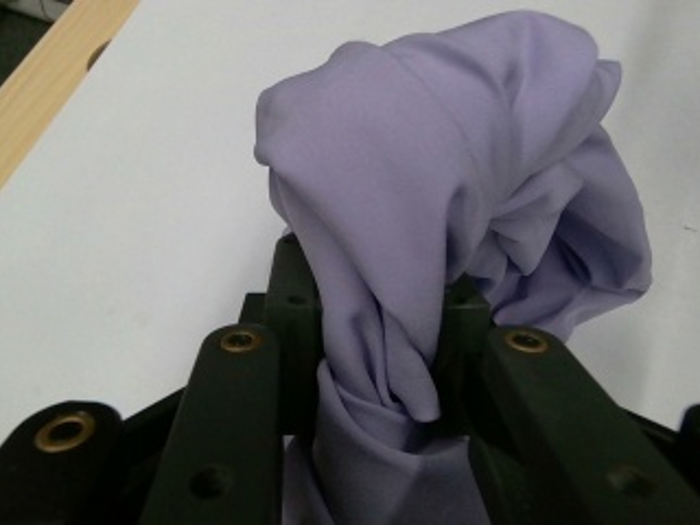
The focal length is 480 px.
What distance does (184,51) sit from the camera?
1.061ft

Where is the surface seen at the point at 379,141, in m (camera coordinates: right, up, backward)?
(0.005, 0.021, -0.082)

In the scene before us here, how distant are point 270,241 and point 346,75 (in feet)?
0.585

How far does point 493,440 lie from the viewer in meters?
0.073

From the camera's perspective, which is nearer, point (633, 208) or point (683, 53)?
point (633, 208)

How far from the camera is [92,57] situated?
36.1 cm

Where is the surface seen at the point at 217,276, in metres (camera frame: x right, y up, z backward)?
(-0.071, -0.008, -0.251)

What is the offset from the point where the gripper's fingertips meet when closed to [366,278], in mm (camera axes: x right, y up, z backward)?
(0, -1, 30)

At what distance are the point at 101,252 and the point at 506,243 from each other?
0.758 feet

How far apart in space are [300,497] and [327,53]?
0.286 meters

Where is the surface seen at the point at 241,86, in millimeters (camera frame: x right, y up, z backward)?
(-71, 115, -305)

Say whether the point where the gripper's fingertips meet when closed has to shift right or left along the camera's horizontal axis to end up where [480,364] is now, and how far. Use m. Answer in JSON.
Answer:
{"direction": "right", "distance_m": 0.018}

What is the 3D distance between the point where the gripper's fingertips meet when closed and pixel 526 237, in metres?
0.040

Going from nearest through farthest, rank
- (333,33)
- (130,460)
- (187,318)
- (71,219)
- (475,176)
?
(130,460)
(475,176)
(187,318)
(71,219)
(333,33)

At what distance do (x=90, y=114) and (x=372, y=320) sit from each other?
0.304 meters

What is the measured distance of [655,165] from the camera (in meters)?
0.255

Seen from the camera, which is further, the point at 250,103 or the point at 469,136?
the point at 250,103

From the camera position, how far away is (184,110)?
0.301m

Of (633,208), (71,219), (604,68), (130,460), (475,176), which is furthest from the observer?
(71,219)

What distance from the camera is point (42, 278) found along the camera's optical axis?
10.21 inches

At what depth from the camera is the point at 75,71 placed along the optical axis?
35.7cm

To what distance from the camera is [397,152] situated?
8.2 centimetres

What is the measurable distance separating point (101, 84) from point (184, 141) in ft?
0.290

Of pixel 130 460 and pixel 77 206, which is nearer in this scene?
pixel 130 460

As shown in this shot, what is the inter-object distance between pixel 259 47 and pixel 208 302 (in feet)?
0.602

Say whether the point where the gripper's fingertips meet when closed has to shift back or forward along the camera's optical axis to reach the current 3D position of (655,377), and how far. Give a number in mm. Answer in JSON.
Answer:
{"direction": "forward", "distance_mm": 101}

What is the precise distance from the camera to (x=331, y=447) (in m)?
0.085
